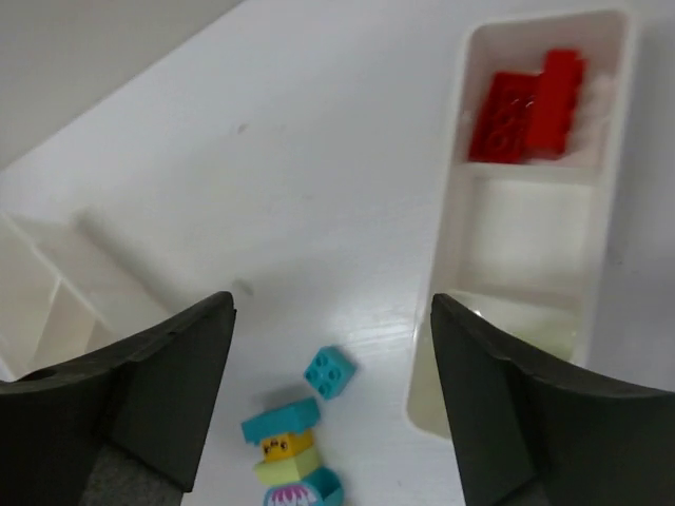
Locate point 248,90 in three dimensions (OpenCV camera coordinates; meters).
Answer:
(-0.105, -0.171, 0.441)

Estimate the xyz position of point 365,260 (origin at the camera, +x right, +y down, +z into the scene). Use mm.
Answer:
(16, 9, 357)

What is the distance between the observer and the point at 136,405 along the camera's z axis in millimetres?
83

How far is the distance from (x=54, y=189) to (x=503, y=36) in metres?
0.651

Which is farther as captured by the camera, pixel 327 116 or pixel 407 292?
pixel 327 116

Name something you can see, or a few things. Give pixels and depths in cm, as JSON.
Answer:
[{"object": "wide tray", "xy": [42, 285], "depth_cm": 57.6}]

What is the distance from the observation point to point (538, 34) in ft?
0.833

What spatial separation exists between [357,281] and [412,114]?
0.150 meters

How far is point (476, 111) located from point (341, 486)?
1.046 ft

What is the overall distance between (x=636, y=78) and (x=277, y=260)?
316mm

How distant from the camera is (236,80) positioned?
0.452m

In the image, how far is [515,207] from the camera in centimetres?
29.7

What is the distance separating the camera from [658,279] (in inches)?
10.12

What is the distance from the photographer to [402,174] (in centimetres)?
34.7

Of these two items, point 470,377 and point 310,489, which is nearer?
point 470,377

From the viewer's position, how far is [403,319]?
1.103ft

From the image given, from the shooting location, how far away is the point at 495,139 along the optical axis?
284 mm

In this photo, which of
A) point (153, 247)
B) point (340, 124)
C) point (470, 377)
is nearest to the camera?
point (470, 377)
